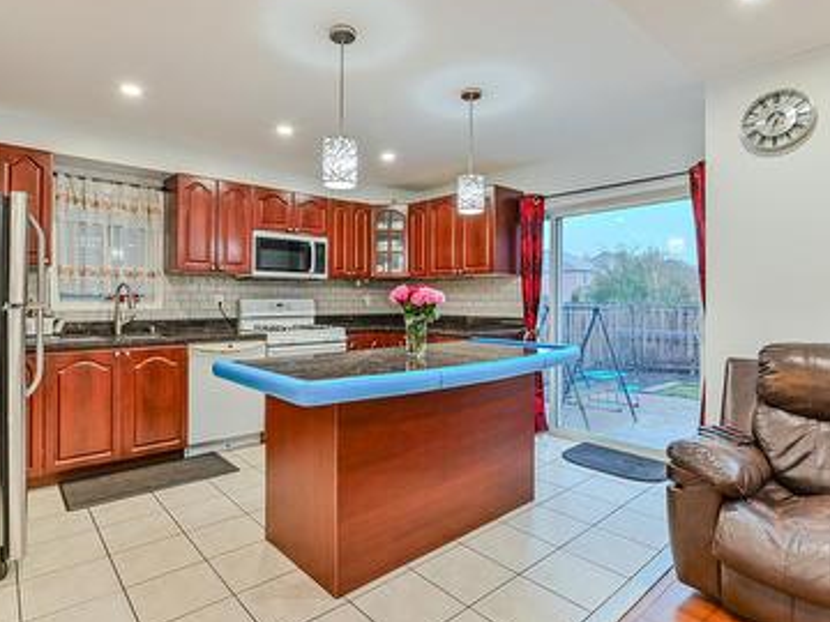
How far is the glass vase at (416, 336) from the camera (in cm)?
275.6
